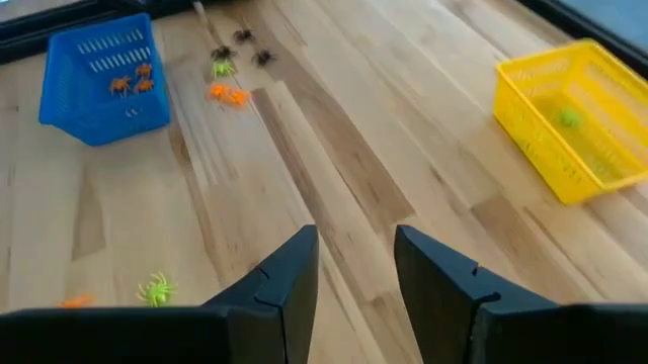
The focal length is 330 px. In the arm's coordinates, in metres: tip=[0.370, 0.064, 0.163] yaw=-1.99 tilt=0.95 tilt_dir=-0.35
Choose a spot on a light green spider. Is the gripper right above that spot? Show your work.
Light green spider: pixel (156, 293)
Where the gripper would land: (365, 329)
Gap right in the image ≈ -0.172 m
Gap up in the image ≈ 0.028 m
Image right, in the arm's axes = (cos(yaw), sin(yaw)) = (cos(-1.99), sin(-1.99)) = (-0.407, -0.913)
Image up, in the arm's axes = (-sin(yaw), cos(yaw)) = (0.913, -0.407)
Move = gap right * image right + gap up * image up = -0.172 * (-0.407, -0.913) + 0.028 * (0.913, -0.407) = (0.096, 0.146) m
Goal = tip + move = (0.370, 0.064) + (0.096, 0.146) = (0.466, 0.210) m
Distance to move = sqrt(0.096^2 + 0.146^2) = 0.175 m
Lined up (within 0.02 m)? 0.175 >= 0.02, so no
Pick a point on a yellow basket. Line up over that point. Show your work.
Yellow basket: pixel (570, 96)
Where the gripper would land: (365, 329)
Gap right in the image ≈ 0.236 m
Gap up in the image ≈ 0.230 m
Image right, in the arm's axes = (cos(yaw), sin(yaw)) = (cos(-1.99), sin(-1.99)) = (-0.407, -0.913)
Image up, in the arm's axes = (-sin(yaw), cos(yaw)) = (0.913, -0.407)
Move = gap right * image right + gap up * image up = 0.236 * (-0.407, -0.913) + 0.230 * (0.913, -0.407) = (0.114, -0.309) m
Goal = tip + move = (0.370, 0.064) + (0.114, -0.309) = (0.484, -0.245) m
Distance to move = sqrt(0.114^2 + (-0.309)^2) = 0.329 m
Lined up to begin with (within 0.02 m)? 0.329 >= 0.02, so no
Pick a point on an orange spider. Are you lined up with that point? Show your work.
Orange spider: pixel (119, 82)
Where the gripper would land: (365, 329)
Gap right in the image ≈ -0.293 m
Gap up in the image ≈ 0.287 m
Image right, in the arm's axes = (cos(yaw), sin(yaw)) = (cos(-1.99), sin(-1.99)) = (-0.407, -0.913)
Image up, in the arm's axes = (-sin(yaw), cos(yaw)) = (0.913, -0.407)
Move = gap right * image right + gap up * image up = -0.293 * (-0.407, -0.913) + 0.287 * (0.913, -0.407) = (0.381, 0.151) m
Goal = tip + move = (0.370, 0.064) + (0.381, 0.151) = (0.751, 0.215) m
Distance to move = sqrt(0.381^2 + 0.151^2) = 0.410 m
Lined up (within 0.02 m)? 0.410 >= 0.02, so no
